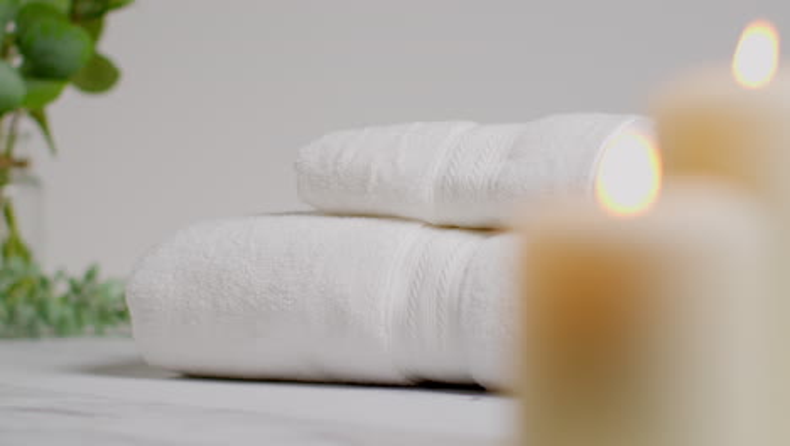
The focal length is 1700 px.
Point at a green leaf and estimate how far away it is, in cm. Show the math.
Pixel: (54, 49)
Endpoints: (19, 48), (91, 49)
Span in pixels = √((91 − 19)² + (49 − 48)²) = 72 px
Physical span ≈ 4.9 cm
Distance from the camera = focal length × physical span ÷ span in pixels = 1700 × 4.9 ÷ 72 = 115.7 cm
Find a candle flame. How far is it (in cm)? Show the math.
Pixel: (628, 174)
Endpoints: (622, 215), (637, 130)
Span in pixels = √((637 − 622)² + (215 − 130)²) = 86 px
Physical span ≈ 2.5 cm
Distance from the camera = focal length × physical span ÷ span in pixels = 1700 × 2.5 ÷ 86 = 49.4 cm
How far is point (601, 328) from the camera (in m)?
0.488
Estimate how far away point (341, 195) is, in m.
0.964
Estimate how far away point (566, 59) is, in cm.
131.0
